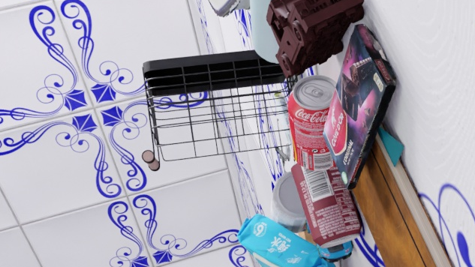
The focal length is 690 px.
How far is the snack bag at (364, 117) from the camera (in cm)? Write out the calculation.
Edges: (363, 24), (349, 188)
True span ≈ 15.3 cm
Span in pixels = √((363 - 349)² + (188 - 24)²) = 165 px
Depth = focal length · true span / span in pixels = 690 · 15.3 / 165 = 64.0 cm
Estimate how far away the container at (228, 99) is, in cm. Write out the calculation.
Edges: (143, 80), (296, 80)
True span ≈ 22.1 cm
Span in pixels = 296 - 143 = 153 px
Depth = focal length · true span / span in pixels = 690 · 22.1 / 153 = 99.7 cm
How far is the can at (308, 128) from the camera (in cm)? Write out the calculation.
Edges: (313, 75), (311, 170)
True span ≈ 10.8 cm
Span in pixels = √((313 - 311)² + (170 - 75)²) = 95 px
Depth = focal length · true span / span in pixels = 690 · 10.8 / 95 = 78.4 cm
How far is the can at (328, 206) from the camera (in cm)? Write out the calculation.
Edges: (298, 163), (325, 247)
True span ≈ 11.0 cm
Span in pixels = √((325 - 298)² + (247 - 163)²) = 88 px
Depth = focal length · true span / span in pixels = 690 · 11.0 / 88 = 86.2 cm
